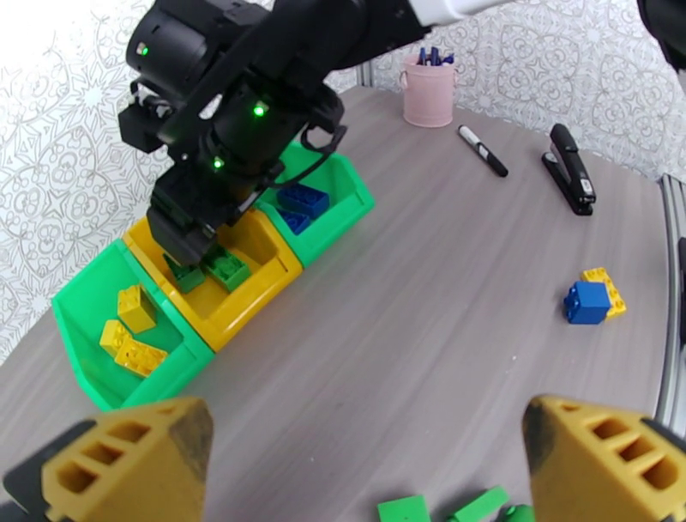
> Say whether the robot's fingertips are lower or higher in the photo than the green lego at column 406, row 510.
higher
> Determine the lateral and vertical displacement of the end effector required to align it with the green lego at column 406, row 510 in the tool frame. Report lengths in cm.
right by 2.9 centimeters, then down by 15.7 centimeters
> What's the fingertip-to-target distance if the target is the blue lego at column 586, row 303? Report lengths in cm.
29.1 centimeters
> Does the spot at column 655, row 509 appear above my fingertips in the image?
no
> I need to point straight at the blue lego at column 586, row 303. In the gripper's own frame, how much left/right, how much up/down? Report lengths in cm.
right by 21.6 centimeters, then down by 9.2 centimeters
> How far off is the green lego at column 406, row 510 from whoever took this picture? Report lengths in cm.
18.8 centimeters
